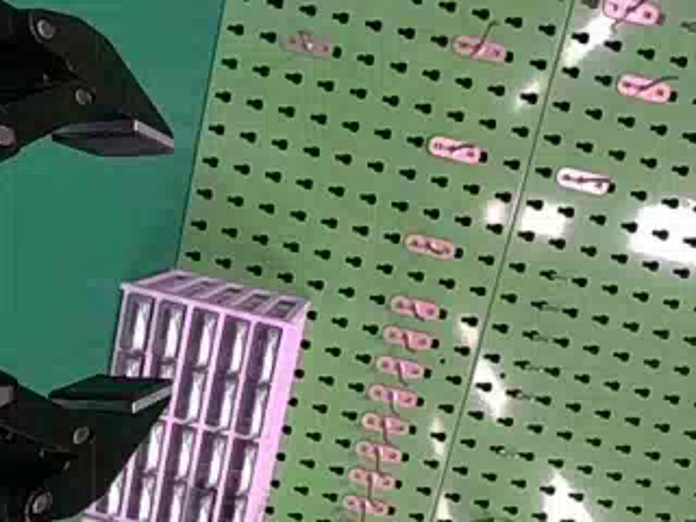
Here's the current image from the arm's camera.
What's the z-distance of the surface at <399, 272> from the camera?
about 0.730 m

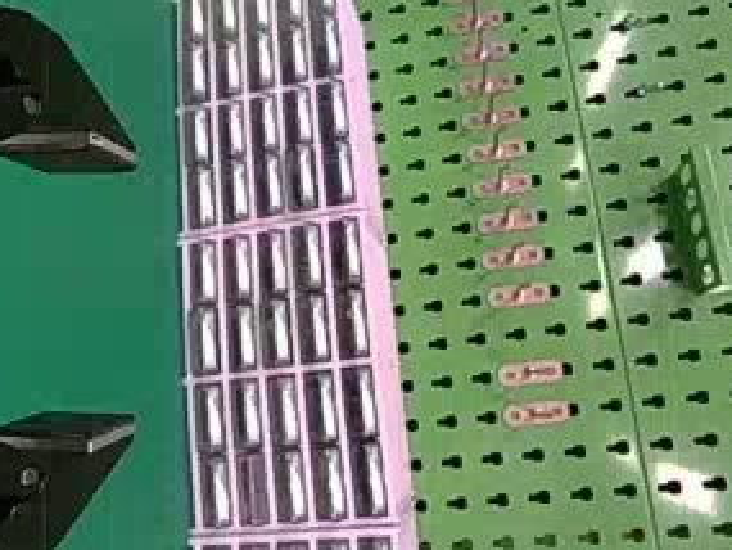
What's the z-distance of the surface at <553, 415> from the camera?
about 0.673 m

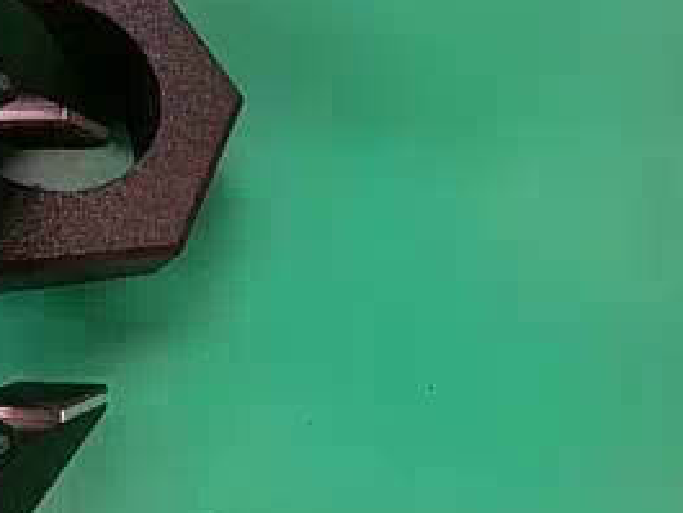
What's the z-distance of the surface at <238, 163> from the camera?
about 0.217 m

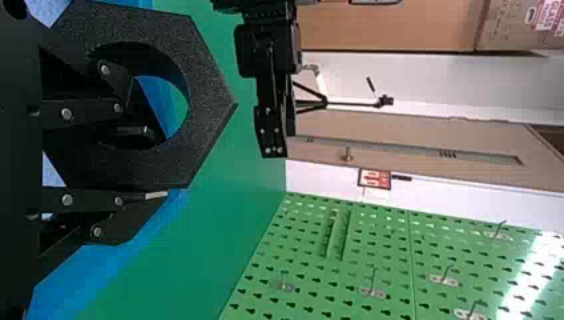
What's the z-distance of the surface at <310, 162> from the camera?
about 1.724 m

